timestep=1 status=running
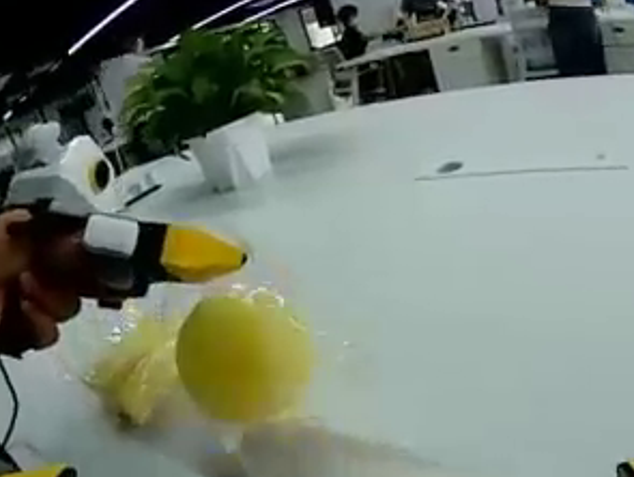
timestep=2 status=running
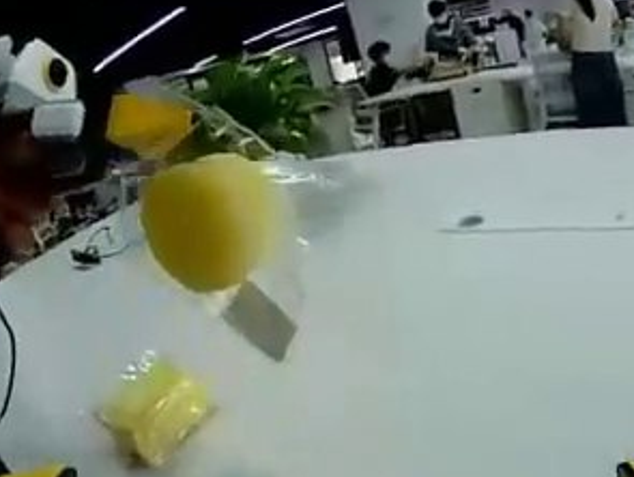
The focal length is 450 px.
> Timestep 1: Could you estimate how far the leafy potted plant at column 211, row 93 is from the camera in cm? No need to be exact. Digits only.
77
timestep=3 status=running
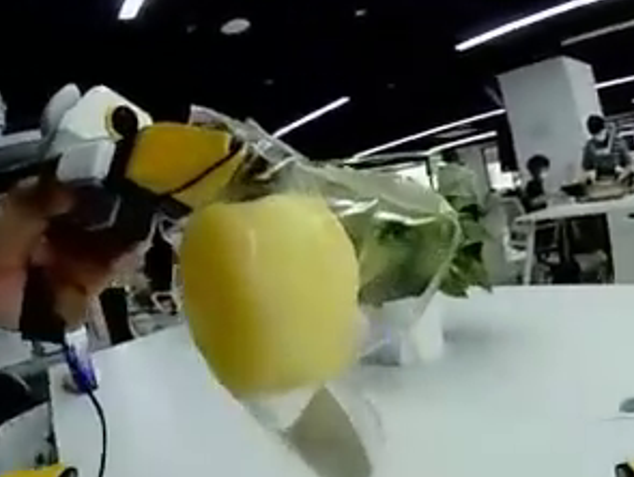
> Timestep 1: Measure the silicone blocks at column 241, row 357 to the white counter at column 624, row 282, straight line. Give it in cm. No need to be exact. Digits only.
29
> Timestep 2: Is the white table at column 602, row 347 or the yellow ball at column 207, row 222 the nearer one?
yellow ball
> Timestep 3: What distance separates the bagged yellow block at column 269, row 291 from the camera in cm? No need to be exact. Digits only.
14
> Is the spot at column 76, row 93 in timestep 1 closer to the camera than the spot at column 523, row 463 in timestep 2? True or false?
false
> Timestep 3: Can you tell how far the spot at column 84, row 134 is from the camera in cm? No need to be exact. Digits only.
25
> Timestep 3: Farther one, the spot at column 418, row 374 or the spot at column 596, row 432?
spot at column 418, row 374
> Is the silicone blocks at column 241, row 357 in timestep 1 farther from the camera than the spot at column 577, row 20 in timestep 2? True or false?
false
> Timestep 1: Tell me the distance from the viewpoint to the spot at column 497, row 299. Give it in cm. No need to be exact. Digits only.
33
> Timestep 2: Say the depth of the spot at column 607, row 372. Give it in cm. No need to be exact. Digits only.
28
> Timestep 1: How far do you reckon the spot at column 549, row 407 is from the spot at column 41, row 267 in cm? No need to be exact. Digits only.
34
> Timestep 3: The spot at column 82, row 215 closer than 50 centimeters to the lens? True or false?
true
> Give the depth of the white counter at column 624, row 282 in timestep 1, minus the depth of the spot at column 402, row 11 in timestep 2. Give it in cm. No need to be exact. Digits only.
-489
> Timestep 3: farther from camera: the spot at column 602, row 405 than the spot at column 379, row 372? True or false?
false
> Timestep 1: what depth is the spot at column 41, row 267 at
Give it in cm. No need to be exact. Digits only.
27
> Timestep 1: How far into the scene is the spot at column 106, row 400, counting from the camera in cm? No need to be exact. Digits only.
37
